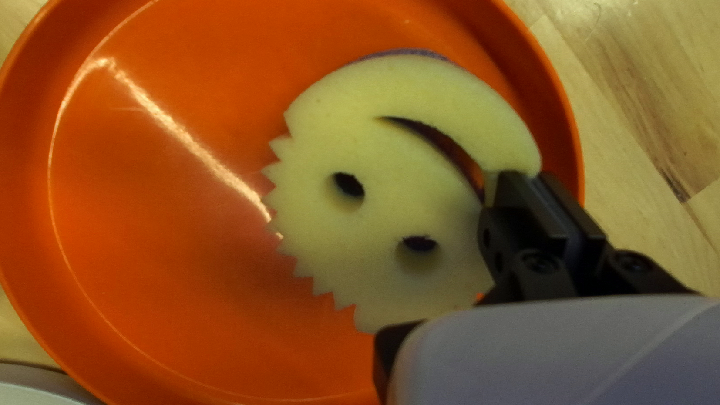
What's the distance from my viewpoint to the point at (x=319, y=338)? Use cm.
Around 24.5 cm.
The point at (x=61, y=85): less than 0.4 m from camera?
Yes.
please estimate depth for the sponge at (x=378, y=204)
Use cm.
Around 16.9 cm.
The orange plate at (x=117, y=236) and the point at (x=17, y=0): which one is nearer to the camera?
The point at (x=17, y=0).
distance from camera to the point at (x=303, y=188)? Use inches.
Around 6.9 in.
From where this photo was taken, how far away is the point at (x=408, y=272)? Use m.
Around 0.179 m.
